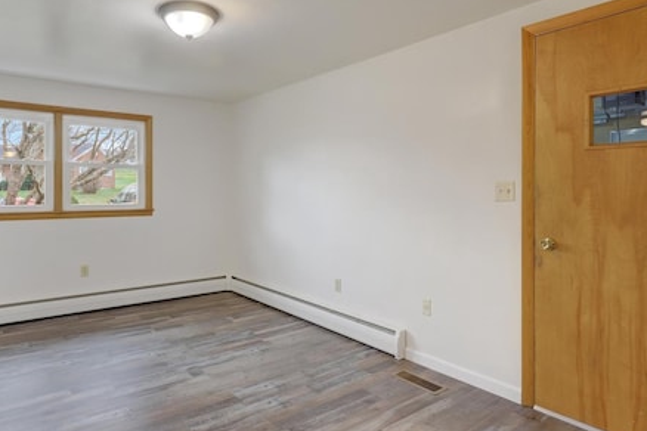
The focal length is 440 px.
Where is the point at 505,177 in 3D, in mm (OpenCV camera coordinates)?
(1098, -238, 2814)

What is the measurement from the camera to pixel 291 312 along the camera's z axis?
4492 millimetres

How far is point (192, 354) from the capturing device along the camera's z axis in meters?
3.36

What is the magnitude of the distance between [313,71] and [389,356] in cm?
254

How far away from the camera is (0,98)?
12.5ft

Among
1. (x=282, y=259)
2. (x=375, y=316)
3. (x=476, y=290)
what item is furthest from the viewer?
(x=282, y=259)

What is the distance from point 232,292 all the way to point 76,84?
294 centimetres

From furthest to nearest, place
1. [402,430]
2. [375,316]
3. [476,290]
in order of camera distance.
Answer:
[375,316]
[476,290]
[402,430]

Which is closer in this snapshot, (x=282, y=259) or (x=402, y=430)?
(x=402, y=430)

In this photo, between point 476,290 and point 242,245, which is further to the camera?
point 242,245

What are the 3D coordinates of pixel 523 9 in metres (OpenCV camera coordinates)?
(1.18, -1.23, 2.70)

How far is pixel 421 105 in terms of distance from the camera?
10.7 ft

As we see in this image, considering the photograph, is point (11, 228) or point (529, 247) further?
point (11, 228)

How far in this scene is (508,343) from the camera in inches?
113

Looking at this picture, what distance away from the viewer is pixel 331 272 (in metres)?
4.17

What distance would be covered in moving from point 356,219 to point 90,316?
2.81 metres

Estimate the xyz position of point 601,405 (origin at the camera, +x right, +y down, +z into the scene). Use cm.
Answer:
(142, 97, 249)

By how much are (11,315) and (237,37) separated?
330cm

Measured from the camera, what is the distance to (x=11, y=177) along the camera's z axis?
400cm

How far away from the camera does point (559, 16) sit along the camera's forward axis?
8.22 ft

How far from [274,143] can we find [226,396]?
2.82 meters

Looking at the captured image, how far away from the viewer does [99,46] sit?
10.3ft

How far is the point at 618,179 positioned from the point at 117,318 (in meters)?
4.16
